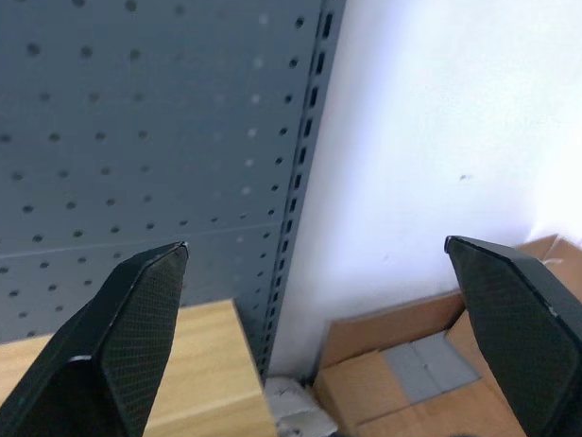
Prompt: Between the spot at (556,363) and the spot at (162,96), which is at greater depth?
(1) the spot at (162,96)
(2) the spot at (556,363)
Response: 1

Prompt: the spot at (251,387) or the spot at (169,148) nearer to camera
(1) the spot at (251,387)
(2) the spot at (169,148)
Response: 2

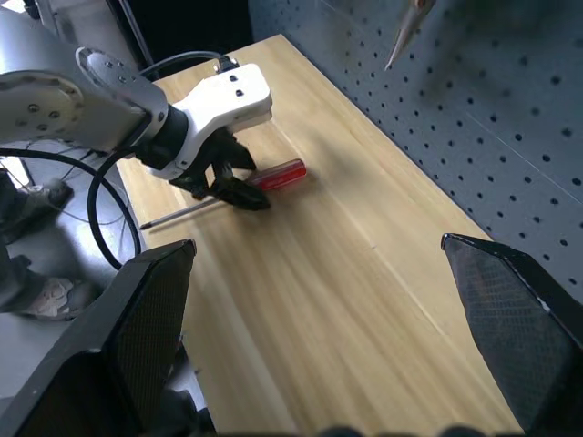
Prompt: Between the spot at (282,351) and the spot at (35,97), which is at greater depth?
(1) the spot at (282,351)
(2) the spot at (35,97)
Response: 1

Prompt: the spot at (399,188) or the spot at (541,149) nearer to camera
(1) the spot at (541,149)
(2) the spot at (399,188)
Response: 1

